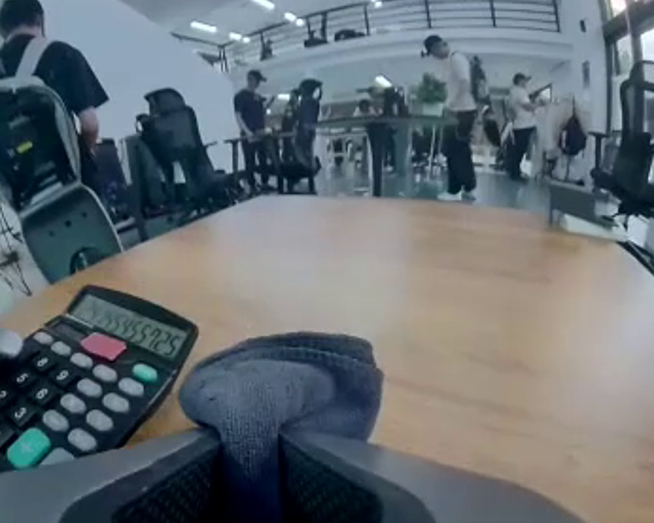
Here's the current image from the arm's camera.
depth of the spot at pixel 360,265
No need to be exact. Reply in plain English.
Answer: The depth of the spot at pixel 360,265 is 16 inches.
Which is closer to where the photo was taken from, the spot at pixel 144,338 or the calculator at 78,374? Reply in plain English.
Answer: Depth-wise, of the spot at pixel 144,338 and the calculator at 78,374, the nearer is the calculator at 78,374.
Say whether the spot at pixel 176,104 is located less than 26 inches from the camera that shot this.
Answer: No
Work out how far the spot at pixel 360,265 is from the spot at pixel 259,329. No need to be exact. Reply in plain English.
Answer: A string stretched from the spot at pixel 360,265 to the spot at pixel 259,329 would measure 7 inches.
